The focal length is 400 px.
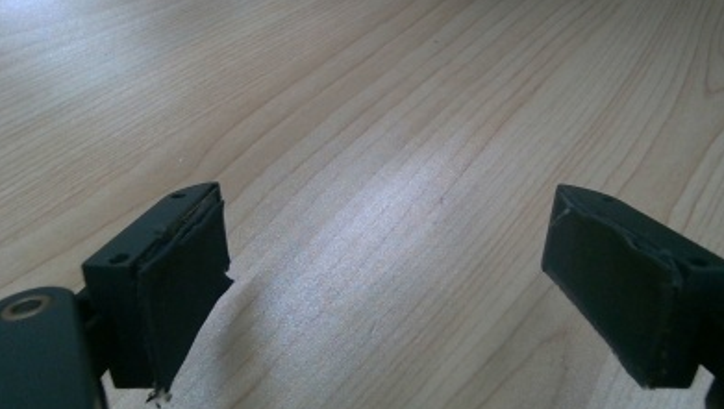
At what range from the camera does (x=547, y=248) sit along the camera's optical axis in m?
0.10

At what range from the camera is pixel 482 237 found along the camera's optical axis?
0.13m

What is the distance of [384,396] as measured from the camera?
108 mm

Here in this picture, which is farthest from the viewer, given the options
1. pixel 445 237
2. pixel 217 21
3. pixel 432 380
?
pixel 217 21

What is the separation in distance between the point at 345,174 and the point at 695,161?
13.8 cm

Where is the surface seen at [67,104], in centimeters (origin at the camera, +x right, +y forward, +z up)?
(-11.1, 15.1, 3.8)

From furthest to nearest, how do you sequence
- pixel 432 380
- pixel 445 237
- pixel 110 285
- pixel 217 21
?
1. pixel 217 21
2. pixel 445 237
3. pixel 432 380
4. pixel 110 285

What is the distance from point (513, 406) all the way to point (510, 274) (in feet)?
0.13

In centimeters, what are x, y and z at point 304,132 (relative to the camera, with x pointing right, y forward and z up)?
(-2.2, 15.2, 2.7)

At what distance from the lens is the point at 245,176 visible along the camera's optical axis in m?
0.14

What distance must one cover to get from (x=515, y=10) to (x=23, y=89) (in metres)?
0.22

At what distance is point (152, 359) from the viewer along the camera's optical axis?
2.71 inches

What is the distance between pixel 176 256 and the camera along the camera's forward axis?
0.08 m

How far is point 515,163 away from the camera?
0.15 metres

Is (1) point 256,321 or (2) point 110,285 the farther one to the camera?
(1) point 256,321

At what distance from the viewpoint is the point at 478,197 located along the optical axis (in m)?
0.14

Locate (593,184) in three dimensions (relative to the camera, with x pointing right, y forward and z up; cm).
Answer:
(8.6, 14.8, 0.7)

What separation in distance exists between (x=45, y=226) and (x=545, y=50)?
209 mm

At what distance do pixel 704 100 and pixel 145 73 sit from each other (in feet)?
0.78

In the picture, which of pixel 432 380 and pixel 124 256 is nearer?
pixel 124 256

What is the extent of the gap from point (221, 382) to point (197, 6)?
164 millimetres

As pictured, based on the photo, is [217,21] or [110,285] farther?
[217,21]

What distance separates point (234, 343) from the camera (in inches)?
4.42
